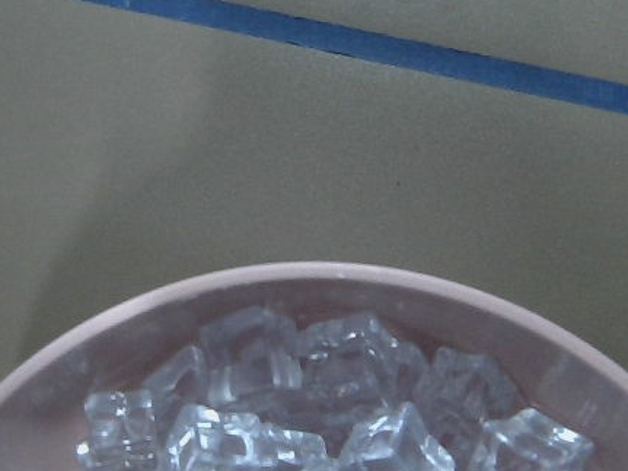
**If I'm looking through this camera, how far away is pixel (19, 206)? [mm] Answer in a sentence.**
Pixel (19, 206) sits 236mm from the camera.

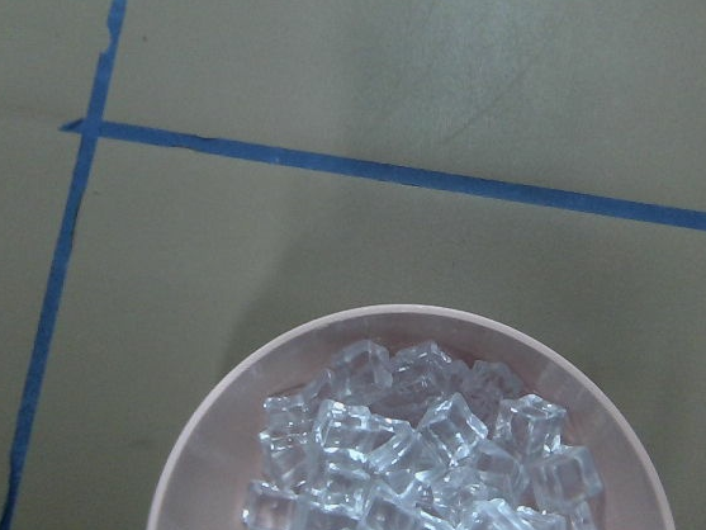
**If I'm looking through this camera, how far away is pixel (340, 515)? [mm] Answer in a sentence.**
Pixel (340, 515) sits 254mm from the camera.

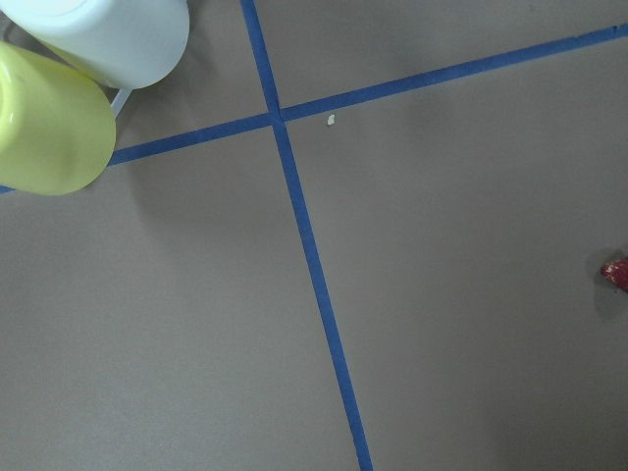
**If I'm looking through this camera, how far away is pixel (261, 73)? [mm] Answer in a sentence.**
Pixel (261, 73) sits 333mm from the camera.

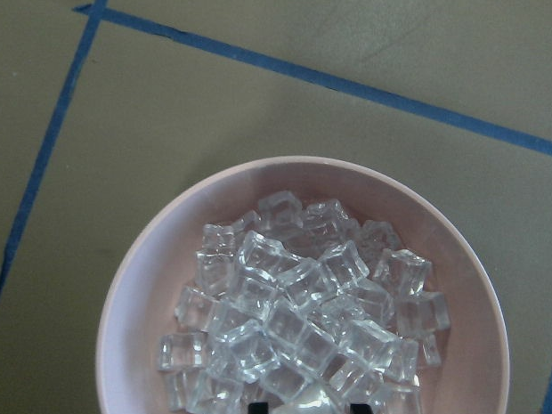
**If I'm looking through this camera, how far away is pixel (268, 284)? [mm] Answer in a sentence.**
Pixel (268, 284) sits 242mm from the camera.

